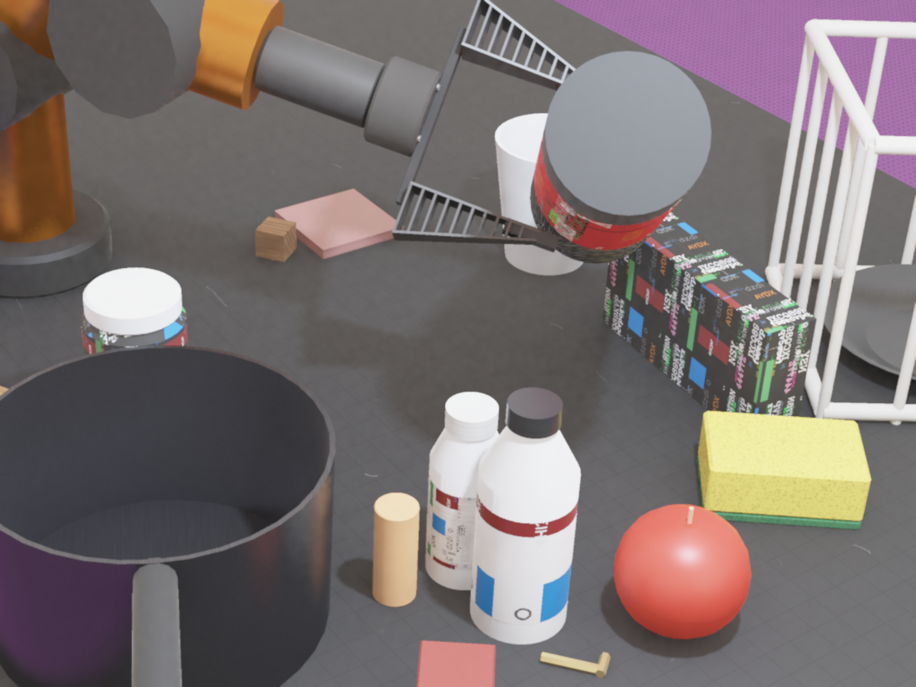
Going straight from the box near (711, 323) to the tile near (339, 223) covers 35.3 cm.
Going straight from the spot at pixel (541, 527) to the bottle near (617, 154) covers 20.5 cm.
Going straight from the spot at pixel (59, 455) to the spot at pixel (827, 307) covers 57.7 cm.
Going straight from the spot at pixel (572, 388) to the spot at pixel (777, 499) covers 18.8 cm.
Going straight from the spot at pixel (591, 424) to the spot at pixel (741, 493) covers 13.5 cm.
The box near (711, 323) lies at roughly 114.3 cm from the camera.
